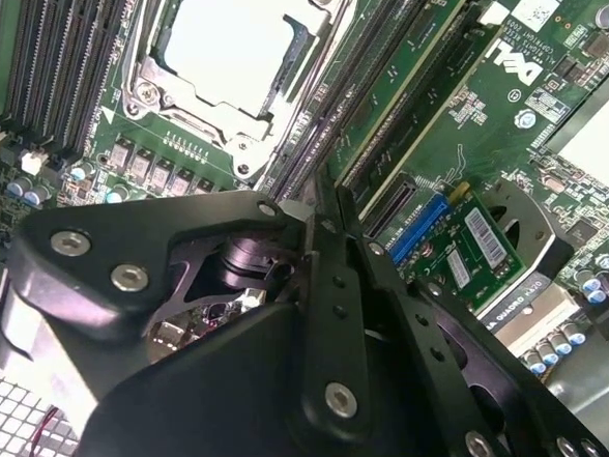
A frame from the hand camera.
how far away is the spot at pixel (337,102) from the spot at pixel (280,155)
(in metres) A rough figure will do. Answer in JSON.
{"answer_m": 0.04}
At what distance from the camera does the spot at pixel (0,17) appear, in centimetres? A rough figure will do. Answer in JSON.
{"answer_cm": 17}
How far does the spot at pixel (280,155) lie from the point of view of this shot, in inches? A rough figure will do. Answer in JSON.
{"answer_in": 7}
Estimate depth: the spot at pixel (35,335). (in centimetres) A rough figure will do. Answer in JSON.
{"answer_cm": 7}
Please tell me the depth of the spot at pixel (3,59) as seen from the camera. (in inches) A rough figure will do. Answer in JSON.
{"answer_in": 7}
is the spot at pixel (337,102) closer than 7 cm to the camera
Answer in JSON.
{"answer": false}
